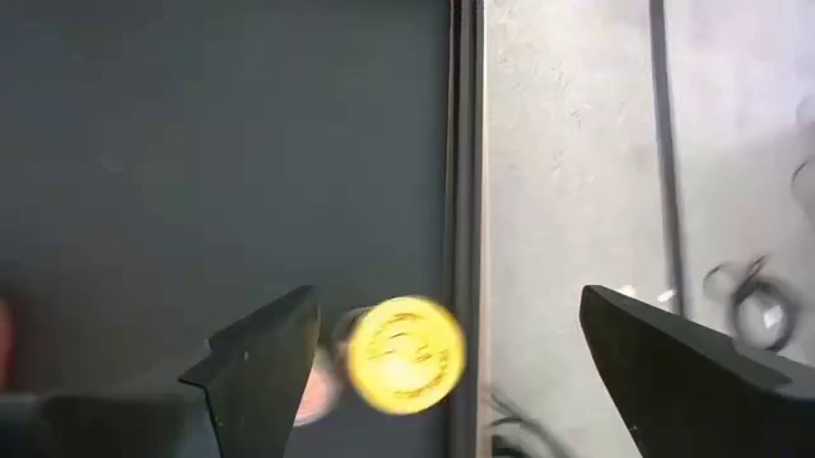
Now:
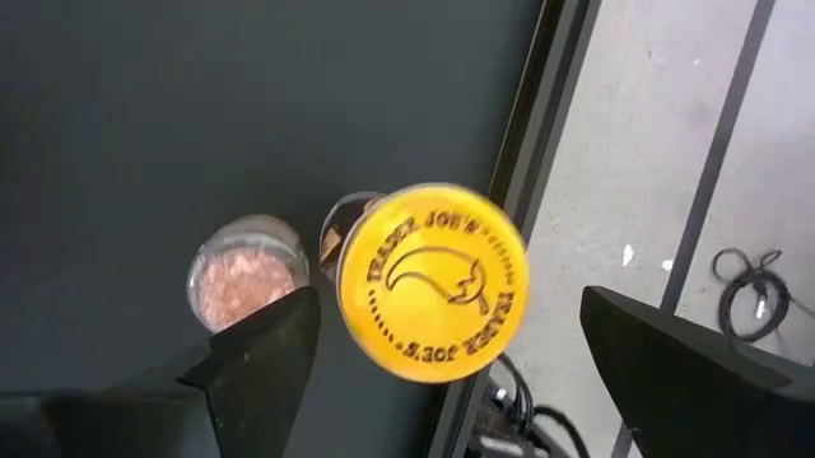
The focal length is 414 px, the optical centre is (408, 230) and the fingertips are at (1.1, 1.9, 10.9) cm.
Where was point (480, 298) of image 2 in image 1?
[431, 356]
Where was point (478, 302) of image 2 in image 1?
[430, 359]
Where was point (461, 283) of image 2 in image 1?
[419, 349]
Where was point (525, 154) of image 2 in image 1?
[461, 250]
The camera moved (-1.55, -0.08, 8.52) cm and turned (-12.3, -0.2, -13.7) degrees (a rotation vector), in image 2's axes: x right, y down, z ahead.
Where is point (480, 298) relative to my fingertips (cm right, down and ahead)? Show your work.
Same point in image 1: (431, 356)
Lens distortion: small
Without the rotation = (431, 356) rotated by (12.3, 0.2, 13.7) degrees = (413, 266)
Shift in x = 413 − 480 = -67 px
Pixels from centre = 413 − 408 = 5 px
Depth = (focal length × move right − pixels from centre × move ahead) ÷ shift = (414 × (-1.55) − 5 × 8.52) ÷ (-67) = (-641.7 − 42.6) ÷ (-67) = -684.3 ÷ (-67) = 10.2 cm
Right of the camera = (x − centre x) × depth ÷ focal length = (480 − 408) × 10.2 ÷ 414 = 1.8 cm
Down from the camera = (y − centre y) × depth ÷ focal length = (298 − 230) × 10.2 ÷ 414 = 1.7 cm
From the fingertips = (right, down, depth) − fingertips = (1.8, 1.7, 10.2) − (1.1, 1.9, 10.9) = (0.7, -0.2, -0.7) cm
If I closed now, would that point be between the fingertips? yes
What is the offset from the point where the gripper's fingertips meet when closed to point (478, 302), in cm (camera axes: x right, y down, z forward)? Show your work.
Same point in image 1: (430, 359)
Lens distortion: small
Without the rotation = (430, 359) rotated by (12.3, 0.2, 13.7) degrees = (411, 269)
Shift in x = 411 − 478 = -67 px
Pixels from centre = 411 − 408 = 3 px
Depth = (focal length × move right − pixels from centre × move ahead) ÷ shift = (414 × (-1.55) − 3 × 8.52) ÷ (-67) = (-641.7 − 25.56) ÷ (-67) = -667.26 ÷ (-67) = 10.0 cm
Right of the camera = (x − centre x) × depth ÷ focal length = (478 − 408) × 10.0 ÷ 414 = 1.7 cm
Down from the camera = (y − centre y) × depth ÷ focal length = (302 − 230) × 10.0 ÷ 414 = 1.7 cm
From the fingertips = (right, down, depth) − fingertips = (1.7, 1.7, 10.0) − (1.1, 1.9, 10.9) = (0.6, -0.2, -0.9) cm
If I closed now, would that point be between the fingertips? yes
